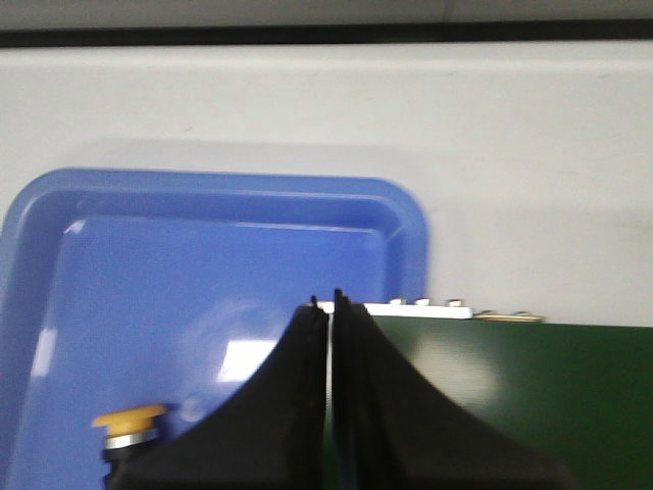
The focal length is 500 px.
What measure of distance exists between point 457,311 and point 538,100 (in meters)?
0.16

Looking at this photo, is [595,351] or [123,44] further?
[123,44]

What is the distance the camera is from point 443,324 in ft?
0.74

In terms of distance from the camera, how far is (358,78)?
33.7 cm

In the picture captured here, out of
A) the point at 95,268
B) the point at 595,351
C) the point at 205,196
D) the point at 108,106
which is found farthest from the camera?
the point at 108,106

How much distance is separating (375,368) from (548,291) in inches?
9.11

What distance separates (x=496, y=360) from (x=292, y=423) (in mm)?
176

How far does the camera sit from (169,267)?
318mm

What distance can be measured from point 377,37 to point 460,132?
9.0 cm

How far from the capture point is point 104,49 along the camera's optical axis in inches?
14.43

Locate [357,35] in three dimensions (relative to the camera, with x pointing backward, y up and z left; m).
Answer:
(-0.346, 0.129, -0.021)

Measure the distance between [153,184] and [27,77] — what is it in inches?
6.17

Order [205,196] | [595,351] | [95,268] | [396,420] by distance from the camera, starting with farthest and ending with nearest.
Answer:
[95,268] > [205,196] > [595,351] > [396,420]

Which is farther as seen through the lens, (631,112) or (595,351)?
(631,112)

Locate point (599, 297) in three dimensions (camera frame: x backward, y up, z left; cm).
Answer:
(-28.0, -4.2, -15.1)

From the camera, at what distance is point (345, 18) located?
1.109ft

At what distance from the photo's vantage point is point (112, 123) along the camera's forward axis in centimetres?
34.8

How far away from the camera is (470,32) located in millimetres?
336

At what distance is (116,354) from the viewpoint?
309mm

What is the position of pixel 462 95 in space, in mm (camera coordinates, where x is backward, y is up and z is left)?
(-324, 82, -87)

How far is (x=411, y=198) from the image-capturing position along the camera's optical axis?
0.28 meters

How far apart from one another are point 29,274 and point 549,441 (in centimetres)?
29.7

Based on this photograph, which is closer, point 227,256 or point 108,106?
point 227,256
